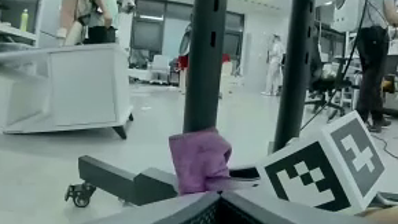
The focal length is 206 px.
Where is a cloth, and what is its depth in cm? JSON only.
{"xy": [199, 158], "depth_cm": 26.7}
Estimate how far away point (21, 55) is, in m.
0.717
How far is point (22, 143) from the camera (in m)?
0.653
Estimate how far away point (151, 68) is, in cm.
537.0
